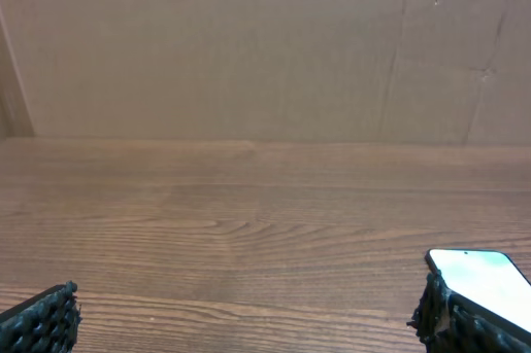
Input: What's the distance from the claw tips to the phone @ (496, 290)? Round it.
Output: about 12 in
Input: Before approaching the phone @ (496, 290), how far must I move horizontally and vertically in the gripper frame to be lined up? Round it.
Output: 9 in to the right, then 6 in down
